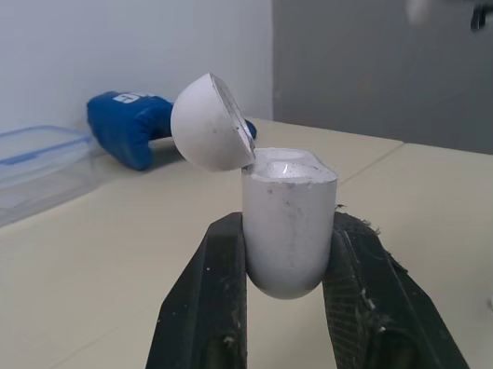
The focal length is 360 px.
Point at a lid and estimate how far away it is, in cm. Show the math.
Pixel: (212, 136)
Edge pixels: (187, 87), (229, 170)
Size in the image = sqrt((229 - 187)**2 + (170 - 87)**2) = 93 px
Real size ~ 2.0 cm
Distance = focal length * real size / size in the image = 360 * 2.0 / 93 = 7.7 cm
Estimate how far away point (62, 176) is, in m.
0.45
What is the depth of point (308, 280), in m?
0.08
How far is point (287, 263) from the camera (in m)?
0.07
